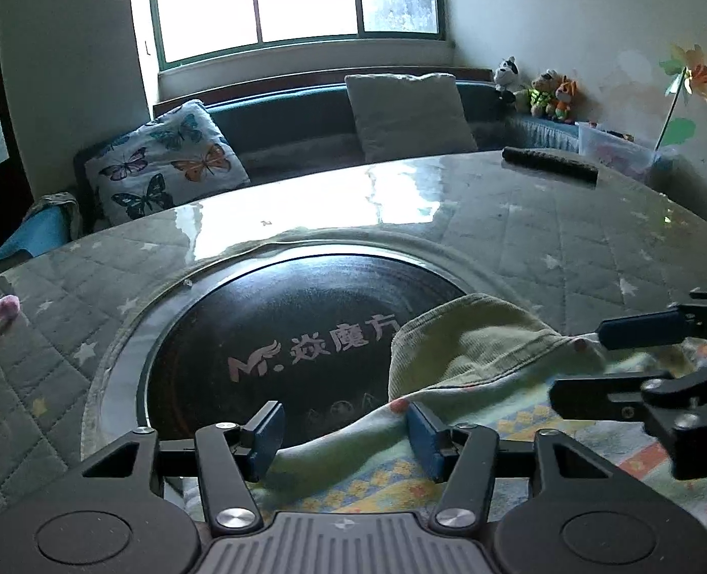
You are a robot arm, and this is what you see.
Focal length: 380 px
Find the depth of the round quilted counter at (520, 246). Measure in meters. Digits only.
0.315
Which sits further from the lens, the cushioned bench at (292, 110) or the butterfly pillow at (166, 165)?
cushioned bench
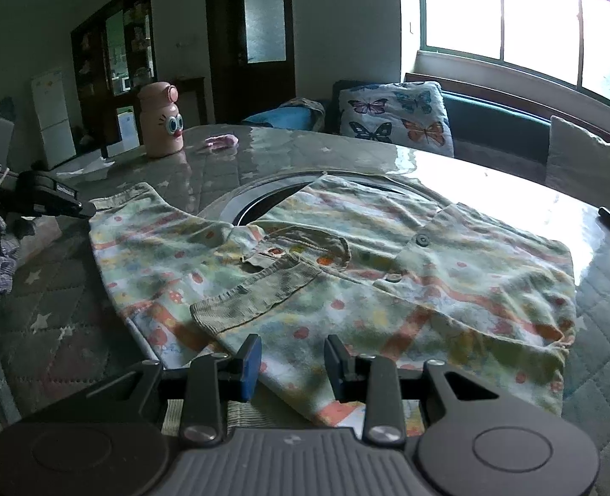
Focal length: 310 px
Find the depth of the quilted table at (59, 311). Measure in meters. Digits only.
0.207
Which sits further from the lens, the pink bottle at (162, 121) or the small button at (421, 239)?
pink bottle
